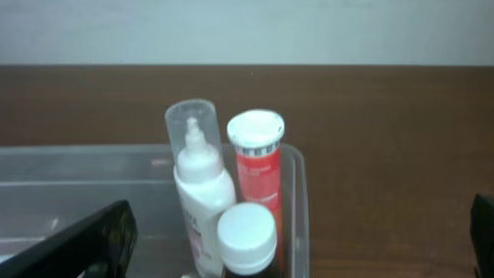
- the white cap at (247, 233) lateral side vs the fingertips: Left.
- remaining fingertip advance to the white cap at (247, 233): 5 cm.
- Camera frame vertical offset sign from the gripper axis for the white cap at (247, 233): Down.
